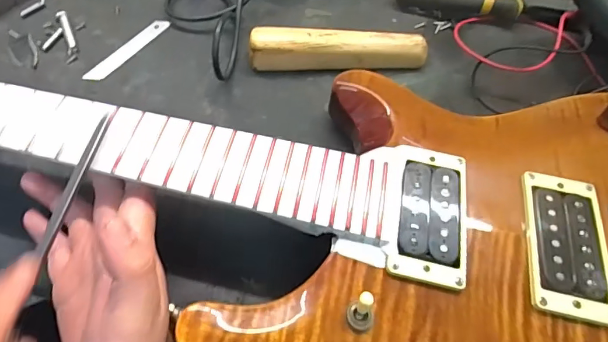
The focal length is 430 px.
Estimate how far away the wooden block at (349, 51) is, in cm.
41.4
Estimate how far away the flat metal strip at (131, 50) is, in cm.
44.2
